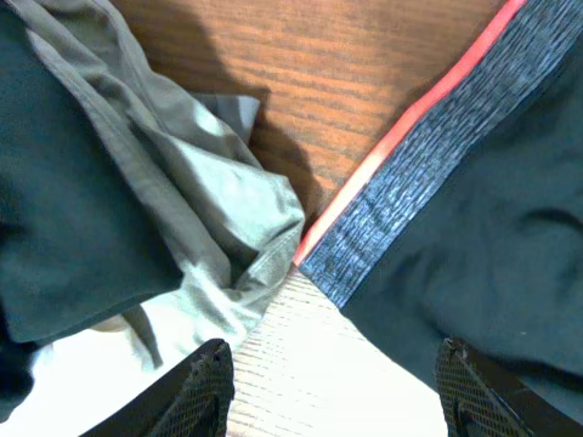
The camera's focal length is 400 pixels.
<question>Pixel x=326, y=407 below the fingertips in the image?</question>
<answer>yes</answer>
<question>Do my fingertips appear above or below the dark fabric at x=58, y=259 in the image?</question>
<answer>below</answer>
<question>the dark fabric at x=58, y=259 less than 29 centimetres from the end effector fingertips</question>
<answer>yes</answer>
